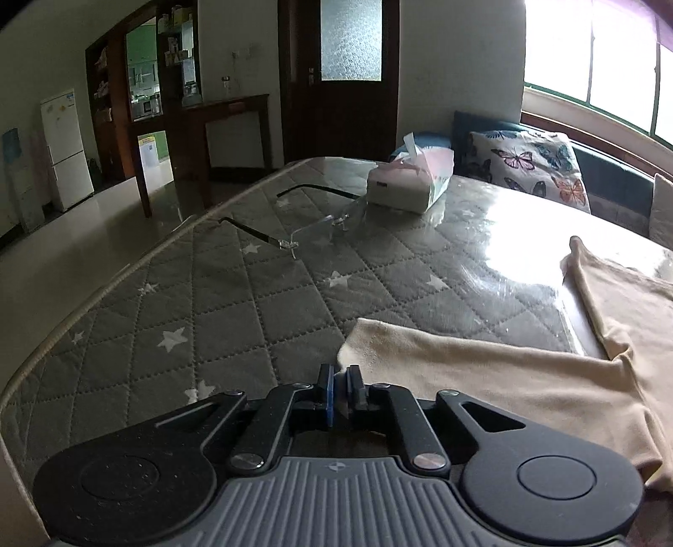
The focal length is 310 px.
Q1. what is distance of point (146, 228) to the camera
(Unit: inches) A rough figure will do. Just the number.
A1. 78

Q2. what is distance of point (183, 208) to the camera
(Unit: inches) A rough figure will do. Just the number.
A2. 86

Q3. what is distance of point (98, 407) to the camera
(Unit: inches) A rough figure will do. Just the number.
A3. 6

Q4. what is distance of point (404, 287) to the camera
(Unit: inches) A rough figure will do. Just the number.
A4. 10

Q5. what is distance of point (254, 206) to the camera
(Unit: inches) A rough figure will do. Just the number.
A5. 16

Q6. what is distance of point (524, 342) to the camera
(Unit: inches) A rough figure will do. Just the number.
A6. 8

